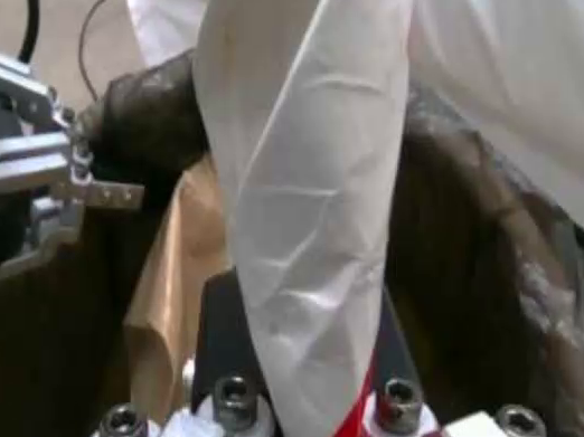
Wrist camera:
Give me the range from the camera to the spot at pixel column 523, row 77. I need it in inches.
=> Roughly 21.7 in
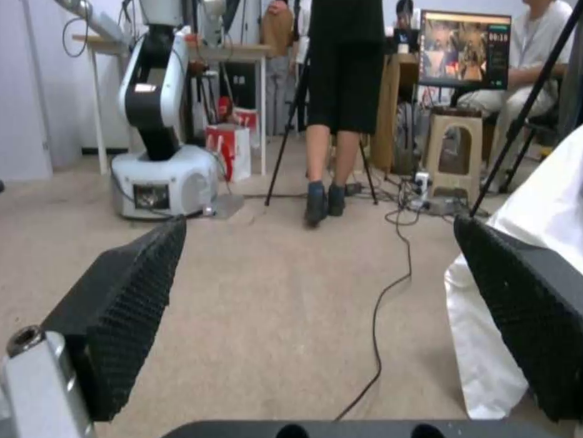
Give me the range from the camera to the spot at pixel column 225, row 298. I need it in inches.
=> Roughly 42.9 in
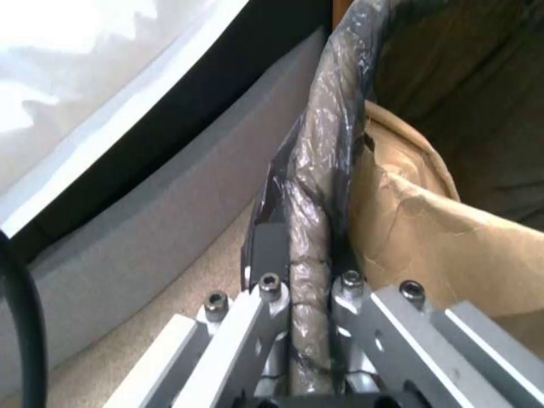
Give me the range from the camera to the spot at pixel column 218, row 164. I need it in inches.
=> Roughly 22.6 in
